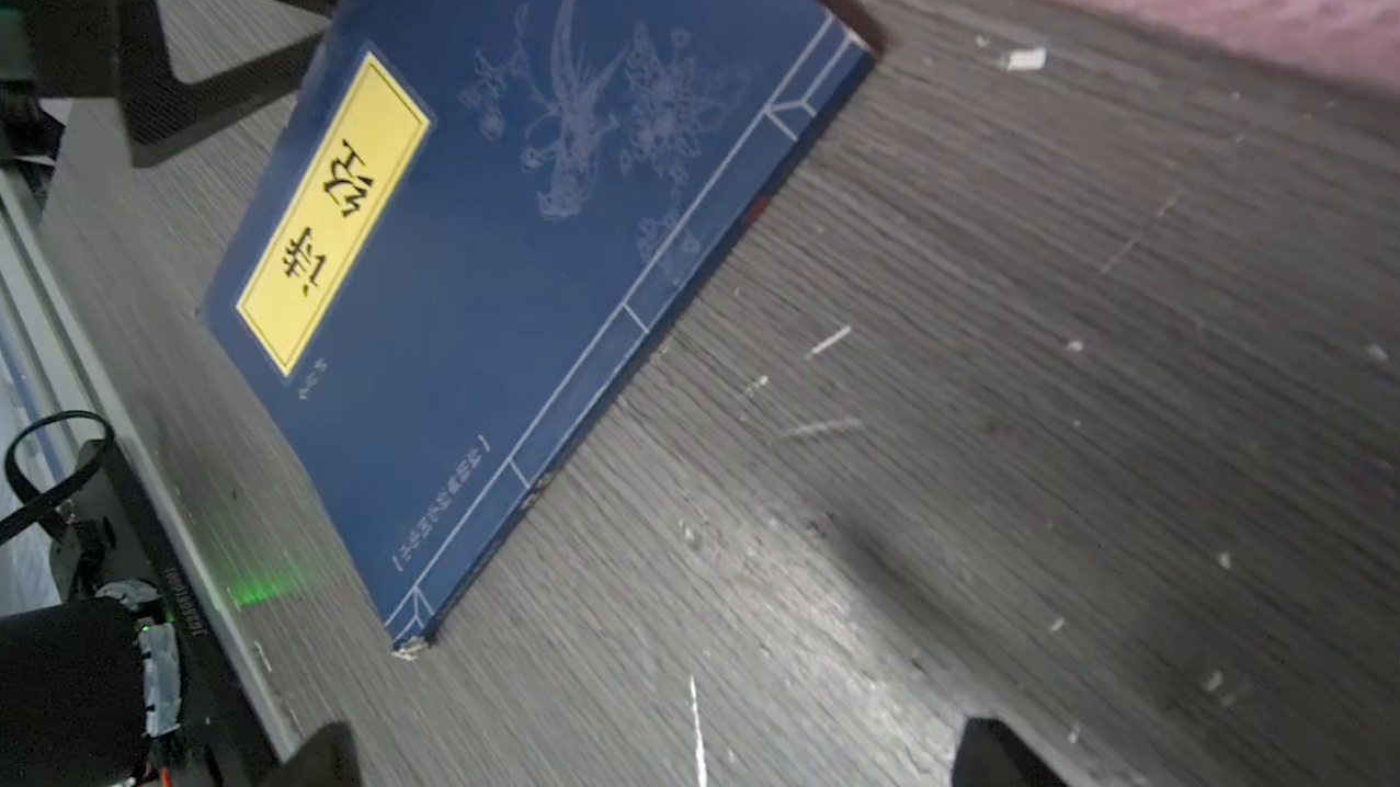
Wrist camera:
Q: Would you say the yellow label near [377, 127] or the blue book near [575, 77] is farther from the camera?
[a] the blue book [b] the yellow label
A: b
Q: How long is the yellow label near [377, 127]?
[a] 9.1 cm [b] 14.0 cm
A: a
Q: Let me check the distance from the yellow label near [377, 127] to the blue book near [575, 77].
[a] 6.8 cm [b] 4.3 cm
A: a
